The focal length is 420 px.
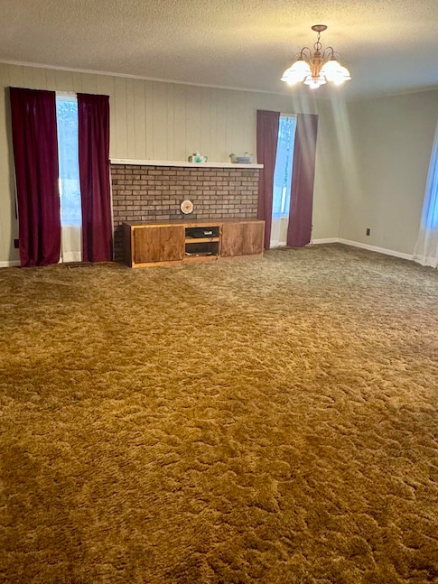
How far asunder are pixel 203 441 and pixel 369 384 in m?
1.23

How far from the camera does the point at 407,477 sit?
1.99m

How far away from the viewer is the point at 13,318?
3.74m

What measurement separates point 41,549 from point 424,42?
4.42 metres

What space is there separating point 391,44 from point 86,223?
406cm

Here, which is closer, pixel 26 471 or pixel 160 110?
pixel 26 471

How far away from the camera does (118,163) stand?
5662mm

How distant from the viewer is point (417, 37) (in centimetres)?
343

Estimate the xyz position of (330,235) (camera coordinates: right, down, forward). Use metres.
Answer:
(2.04, -1.05, 7.76)

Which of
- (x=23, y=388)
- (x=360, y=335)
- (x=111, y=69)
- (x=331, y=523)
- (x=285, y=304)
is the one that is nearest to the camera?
(x=331, y=523)

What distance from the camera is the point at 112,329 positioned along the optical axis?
3540mm

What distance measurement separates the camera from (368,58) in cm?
415

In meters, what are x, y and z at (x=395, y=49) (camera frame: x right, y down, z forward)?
(1.62, -2.24, 3.81)

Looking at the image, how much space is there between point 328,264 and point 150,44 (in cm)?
364

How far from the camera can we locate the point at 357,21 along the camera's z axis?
3.09 meters

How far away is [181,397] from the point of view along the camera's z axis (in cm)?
258

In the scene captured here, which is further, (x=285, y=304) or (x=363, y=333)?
(x=285, y=304)

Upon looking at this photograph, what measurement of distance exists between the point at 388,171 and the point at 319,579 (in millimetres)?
6321

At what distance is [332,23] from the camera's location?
3.16 meters

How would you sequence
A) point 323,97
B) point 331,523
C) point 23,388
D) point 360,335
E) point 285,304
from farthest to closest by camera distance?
point 323,97 > point 285,304 > point 360,335 > point 23,388 > point 331,523

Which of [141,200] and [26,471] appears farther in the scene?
[141,200]

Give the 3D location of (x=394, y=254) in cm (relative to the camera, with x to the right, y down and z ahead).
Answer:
(277, -61, 667)

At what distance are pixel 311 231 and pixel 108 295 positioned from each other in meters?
4.26
